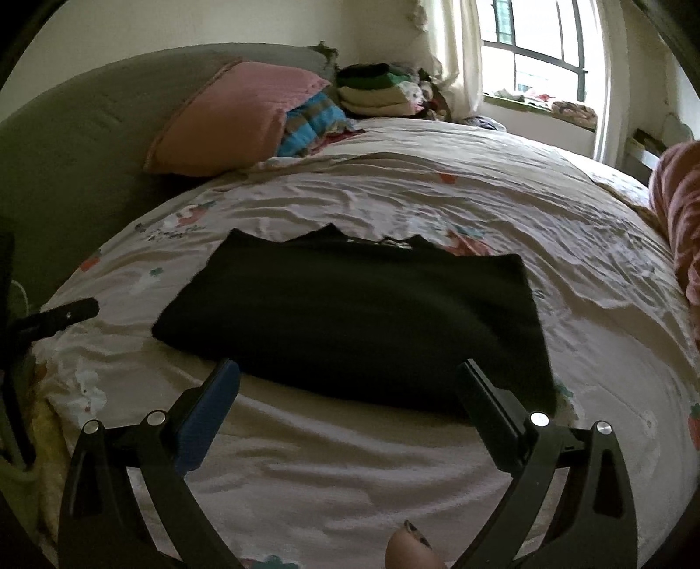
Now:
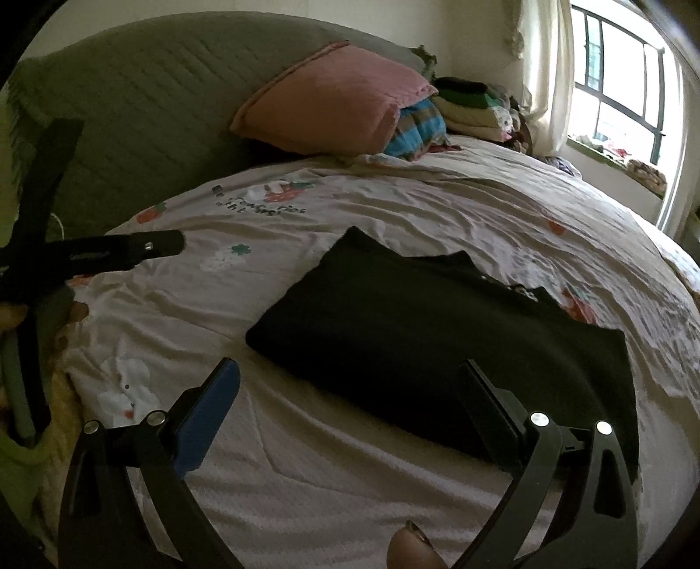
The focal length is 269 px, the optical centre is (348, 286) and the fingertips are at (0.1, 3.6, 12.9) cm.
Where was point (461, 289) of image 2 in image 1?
[326, 257]
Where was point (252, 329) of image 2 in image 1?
[154, 328]
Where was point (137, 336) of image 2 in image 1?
[88, 354]
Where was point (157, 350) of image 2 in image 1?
[100, 359]
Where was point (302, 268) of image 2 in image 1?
[199, 273]
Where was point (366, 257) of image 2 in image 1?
[240, 251]
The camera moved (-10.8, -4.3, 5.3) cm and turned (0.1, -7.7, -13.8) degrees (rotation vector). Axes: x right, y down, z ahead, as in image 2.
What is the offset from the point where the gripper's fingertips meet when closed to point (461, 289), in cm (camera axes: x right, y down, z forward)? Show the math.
Match in image 1: (326, 257)
Lens distortion: too large to triangulate
Estimated depth ≈ 30.1 cm
Right of the camera ≈ 13.6 cm
Down from the camera ≈ 0.4 cm
From the fingertips = (right, down, depth) - fingertips = (13.6, 0.4, 30.1) - (0.1, 3.6, 12.9) = (13.5, -3.2, 17.2) cm
Between the fingers? no
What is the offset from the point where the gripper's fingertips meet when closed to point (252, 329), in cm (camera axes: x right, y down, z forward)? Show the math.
Match in image 1: (154, 328)
Lens distortion: too large to triangulate
Estimated depth ≈ 22.6 cm
Right of the camera ≈ -8.5 cm
Down from the camera ≈ 3.8 cm
From the fingertips = (right, down, depth) - fingertips = (-8.5, 3.8, 22.6) - (0.1, 3.6, 12.9) = (-8.6, 0.2, 9.7) cm
Between the fingers? no
